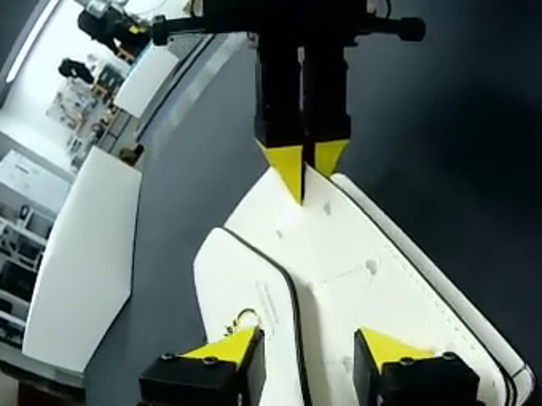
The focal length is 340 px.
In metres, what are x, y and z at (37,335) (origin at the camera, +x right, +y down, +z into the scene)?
(-0.440, 0.236, 0.479)

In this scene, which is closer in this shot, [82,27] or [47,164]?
[82,27]

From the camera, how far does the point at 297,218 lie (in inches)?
7.37

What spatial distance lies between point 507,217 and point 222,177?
0.330 metres

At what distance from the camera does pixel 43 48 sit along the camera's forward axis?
4.214 metres

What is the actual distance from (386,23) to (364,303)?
5.74 inches

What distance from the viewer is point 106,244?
1.734ft

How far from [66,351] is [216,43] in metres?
0.986

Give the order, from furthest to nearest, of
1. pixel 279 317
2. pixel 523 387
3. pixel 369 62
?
pixel 369 62 > pixel 279 317 > pixel 523 387

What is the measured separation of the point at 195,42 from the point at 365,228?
1.450 metres

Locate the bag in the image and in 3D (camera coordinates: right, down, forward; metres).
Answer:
[348,287], at (0.033, 0.037, 0.141)

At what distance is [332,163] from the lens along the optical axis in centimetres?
18.7

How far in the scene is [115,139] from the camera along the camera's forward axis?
4.939 metres

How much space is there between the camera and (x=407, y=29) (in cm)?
16.2

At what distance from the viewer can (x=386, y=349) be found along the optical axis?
92 mm

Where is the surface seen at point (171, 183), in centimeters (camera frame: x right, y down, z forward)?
(-17.3, -3.3, 56.6)

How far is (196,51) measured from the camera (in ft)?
3.871

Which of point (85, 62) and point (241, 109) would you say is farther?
point (85, 62)
